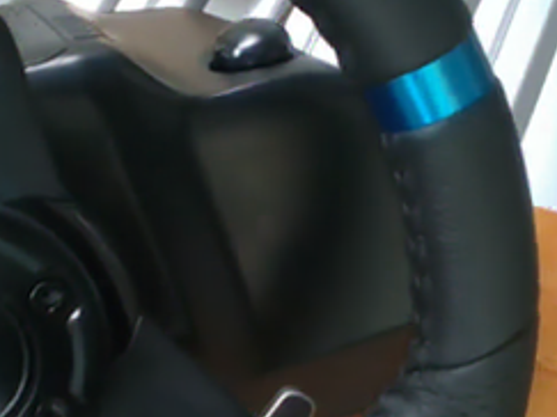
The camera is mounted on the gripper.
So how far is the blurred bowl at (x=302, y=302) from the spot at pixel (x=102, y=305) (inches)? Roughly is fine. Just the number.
no blurred bowl in this image

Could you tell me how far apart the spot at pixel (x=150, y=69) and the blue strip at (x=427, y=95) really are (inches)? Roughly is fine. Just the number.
5

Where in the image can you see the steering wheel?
(x=457, y=312)

